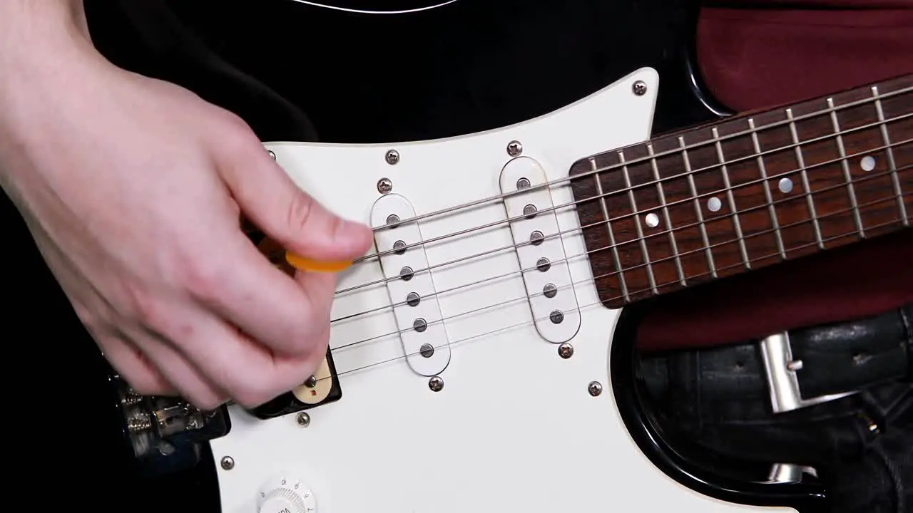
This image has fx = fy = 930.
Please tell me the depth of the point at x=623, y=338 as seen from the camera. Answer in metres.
0.355 m
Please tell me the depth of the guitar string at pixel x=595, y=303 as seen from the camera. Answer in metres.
0.351 m
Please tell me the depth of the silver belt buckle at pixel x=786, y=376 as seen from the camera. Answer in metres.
0.408 m
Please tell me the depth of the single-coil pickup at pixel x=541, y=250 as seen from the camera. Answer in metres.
0.347 m
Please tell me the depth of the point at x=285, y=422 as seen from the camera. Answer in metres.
0.355 m
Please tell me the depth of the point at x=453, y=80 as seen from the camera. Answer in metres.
0.343 m
